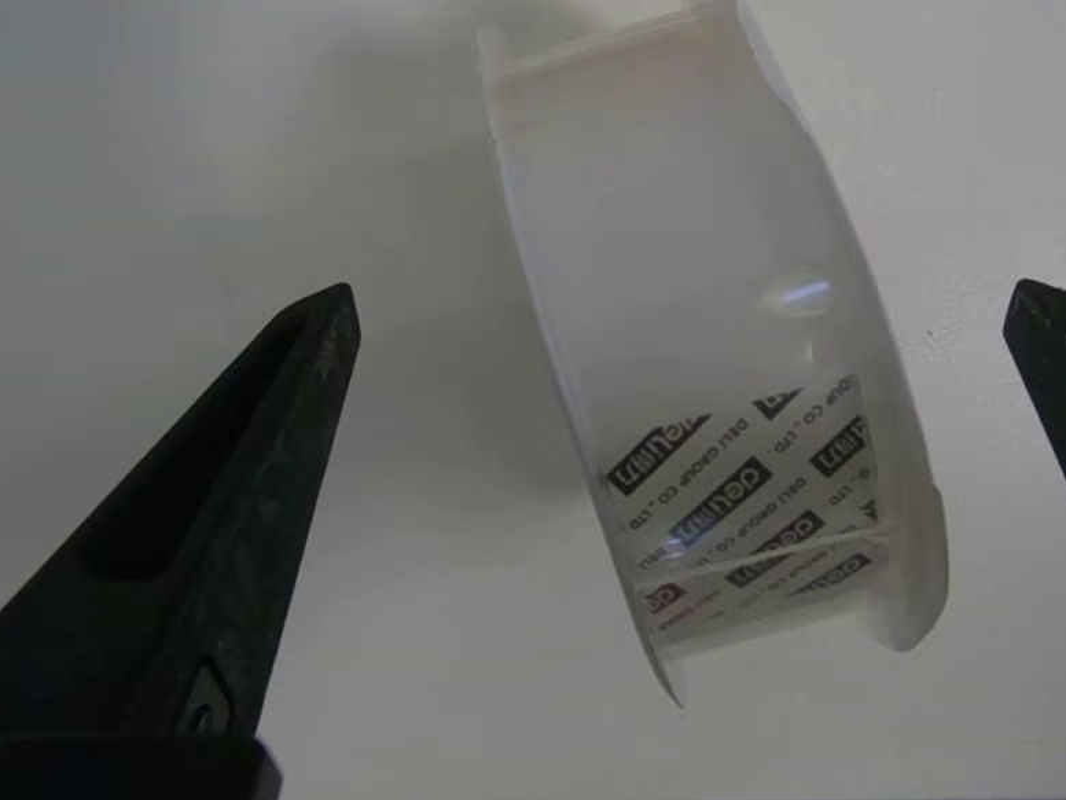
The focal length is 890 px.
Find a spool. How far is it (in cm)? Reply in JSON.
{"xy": [712, 344], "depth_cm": 9.9}
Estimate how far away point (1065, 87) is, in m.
0.192
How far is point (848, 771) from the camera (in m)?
0.216
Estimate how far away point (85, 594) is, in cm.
7.2
